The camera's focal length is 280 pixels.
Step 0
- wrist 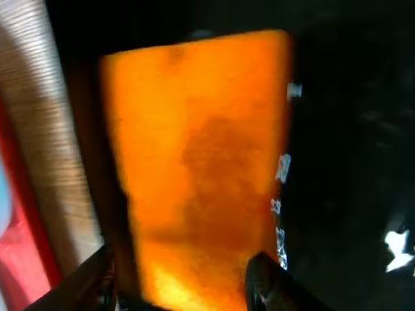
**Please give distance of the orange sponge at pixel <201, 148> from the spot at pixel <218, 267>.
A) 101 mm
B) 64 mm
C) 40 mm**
C

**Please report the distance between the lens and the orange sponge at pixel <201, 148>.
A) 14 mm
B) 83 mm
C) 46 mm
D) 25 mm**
B

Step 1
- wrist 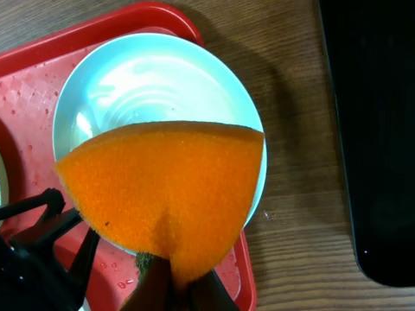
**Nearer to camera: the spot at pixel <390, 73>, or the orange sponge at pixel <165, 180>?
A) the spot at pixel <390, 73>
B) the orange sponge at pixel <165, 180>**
B

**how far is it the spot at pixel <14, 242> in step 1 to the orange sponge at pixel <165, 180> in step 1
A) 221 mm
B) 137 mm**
B

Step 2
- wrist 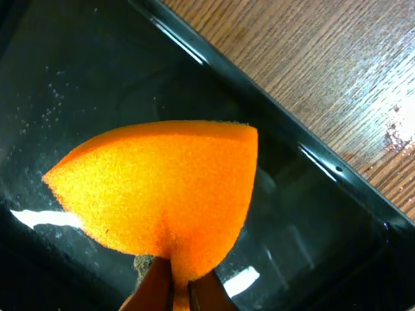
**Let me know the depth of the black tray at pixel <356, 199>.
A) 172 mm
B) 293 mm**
A

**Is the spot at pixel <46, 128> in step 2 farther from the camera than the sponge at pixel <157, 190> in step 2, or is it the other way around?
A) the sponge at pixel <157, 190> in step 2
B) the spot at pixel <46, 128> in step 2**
B

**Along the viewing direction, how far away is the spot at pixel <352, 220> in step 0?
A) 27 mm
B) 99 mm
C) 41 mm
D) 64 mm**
B

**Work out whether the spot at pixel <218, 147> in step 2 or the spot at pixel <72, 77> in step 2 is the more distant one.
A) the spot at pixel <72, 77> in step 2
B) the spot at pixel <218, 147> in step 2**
A

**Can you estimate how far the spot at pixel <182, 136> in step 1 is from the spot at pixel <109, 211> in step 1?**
30 mm

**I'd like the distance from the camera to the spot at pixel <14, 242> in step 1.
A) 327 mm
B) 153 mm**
B

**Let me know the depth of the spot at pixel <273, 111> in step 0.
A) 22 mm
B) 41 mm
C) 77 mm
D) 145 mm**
C

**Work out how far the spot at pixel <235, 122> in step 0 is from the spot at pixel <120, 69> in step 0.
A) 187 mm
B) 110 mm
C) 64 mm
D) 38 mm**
D

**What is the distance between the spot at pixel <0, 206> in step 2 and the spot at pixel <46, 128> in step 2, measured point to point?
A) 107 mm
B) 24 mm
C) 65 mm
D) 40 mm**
C

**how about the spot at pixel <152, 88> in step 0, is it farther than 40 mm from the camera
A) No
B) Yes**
B

